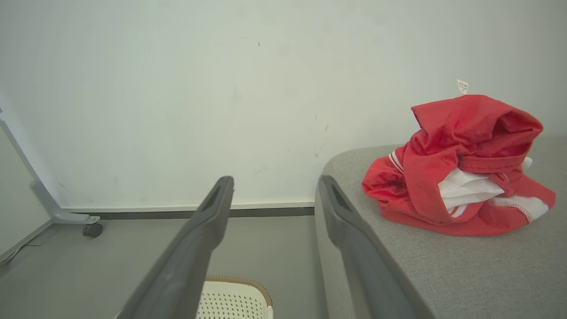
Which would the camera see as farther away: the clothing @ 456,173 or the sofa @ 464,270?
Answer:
The clothing.
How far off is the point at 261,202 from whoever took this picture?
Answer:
Approx. 80.8 centimetres.
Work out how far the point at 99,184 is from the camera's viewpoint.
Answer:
Approx. 82.3 centimetres.
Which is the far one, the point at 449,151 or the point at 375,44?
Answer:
The point at 375,44.
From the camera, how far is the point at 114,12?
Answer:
Approx. 55.1 centimetres.
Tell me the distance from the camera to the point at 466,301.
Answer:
Approx. 20.6 centimetres.
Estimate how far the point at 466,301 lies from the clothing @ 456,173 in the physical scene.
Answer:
Approx. 14.6 centimetres.
